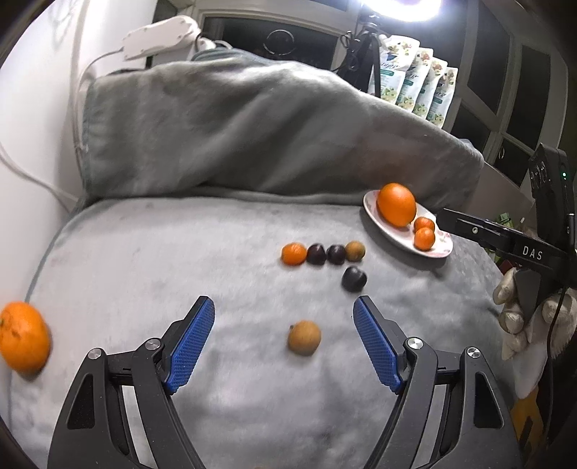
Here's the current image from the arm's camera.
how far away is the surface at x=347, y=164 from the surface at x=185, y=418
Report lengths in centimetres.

37.3 centimetres.

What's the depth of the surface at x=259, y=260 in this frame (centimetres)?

24.3 centimetres.

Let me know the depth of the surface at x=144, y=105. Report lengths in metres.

0.211 metres.

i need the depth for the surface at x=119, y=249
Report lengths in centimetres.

20.8 centimetres.

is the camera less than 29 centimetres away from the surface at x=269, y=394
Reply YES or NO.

YES.

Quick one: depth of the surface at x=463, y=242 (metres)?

0.372 metres.

